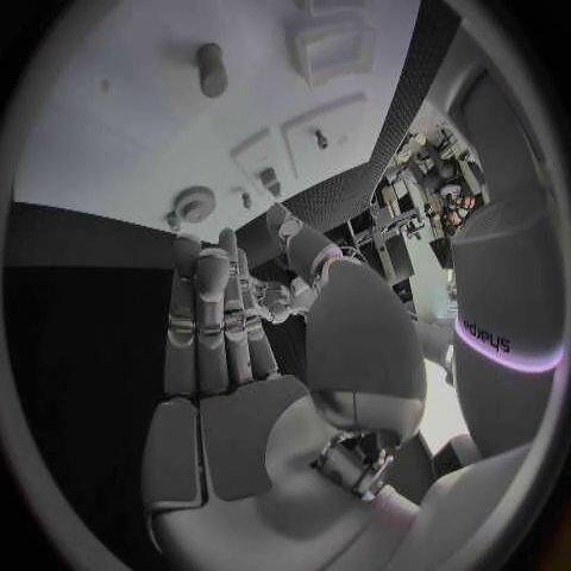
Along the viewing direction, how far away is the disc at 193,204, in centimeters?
Maybe 18.9 cm.
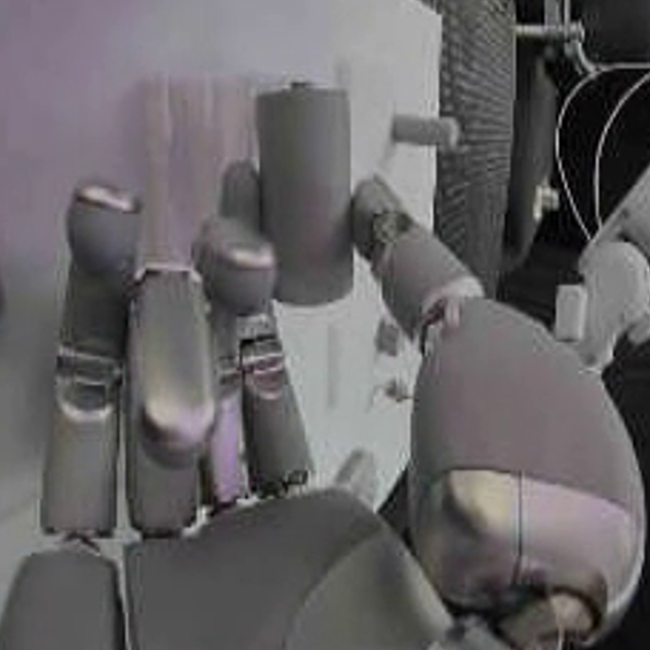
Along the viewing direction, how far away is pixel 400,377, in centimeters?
Maybe 33.9 cm.
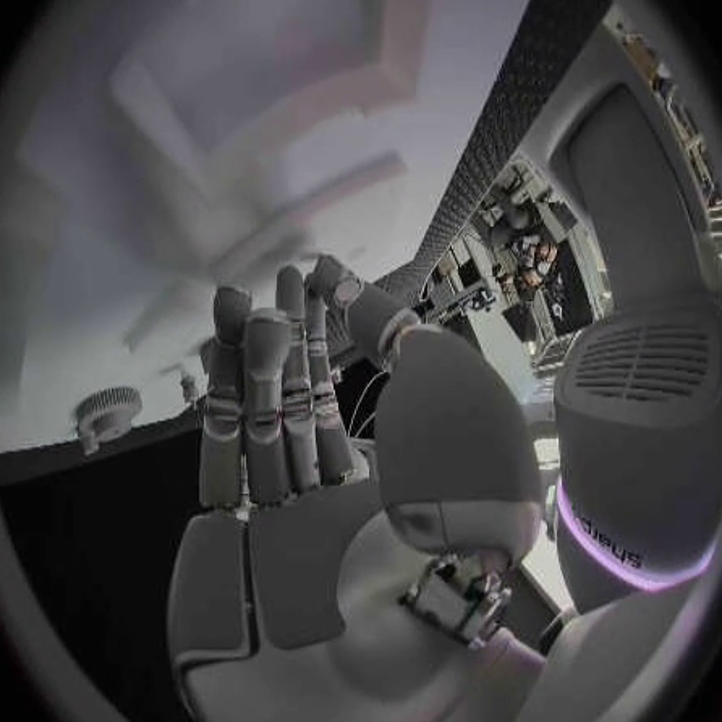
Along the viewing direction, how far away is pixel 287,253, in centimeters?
Maybe 11.7 cm.
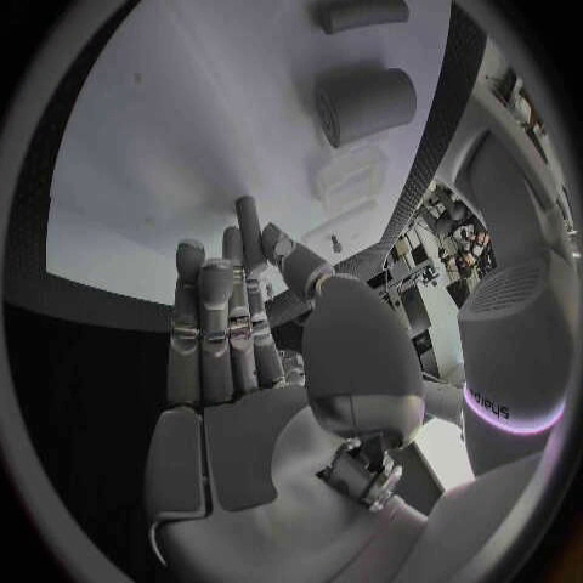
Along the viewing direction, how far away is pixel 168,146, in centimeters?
Maybe 6.7 cm.
